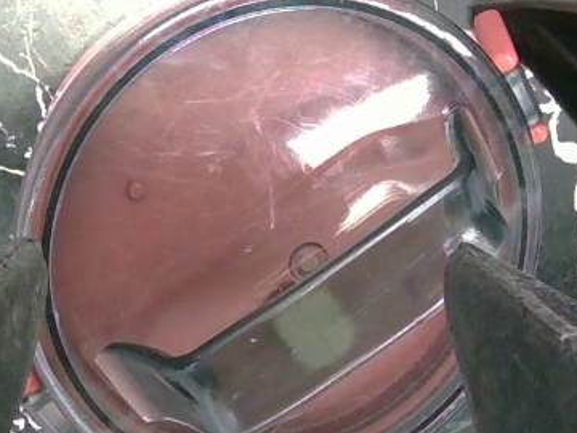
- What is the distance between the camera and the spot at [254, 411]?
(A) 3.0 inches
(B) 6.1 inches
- B
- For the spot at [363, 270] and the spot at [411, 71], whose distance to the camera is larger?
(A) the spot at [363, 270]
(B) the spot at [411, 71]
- B
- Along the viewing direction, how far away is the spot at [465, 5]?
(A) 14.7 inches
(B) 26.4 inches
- A
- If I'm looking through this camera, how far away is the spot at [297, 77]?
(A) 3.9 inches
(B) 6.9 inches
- B
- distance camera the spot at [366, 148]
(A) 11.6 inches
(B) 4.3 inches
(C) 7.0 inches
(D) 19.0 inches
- C
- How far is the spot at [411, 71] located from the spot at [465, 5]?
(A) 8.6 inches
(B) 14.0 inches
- A
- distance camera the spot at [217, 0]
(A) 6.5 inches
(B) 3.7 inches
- A
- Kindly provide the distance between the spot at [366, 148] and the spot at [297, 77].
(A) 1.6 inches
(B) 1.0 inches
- B
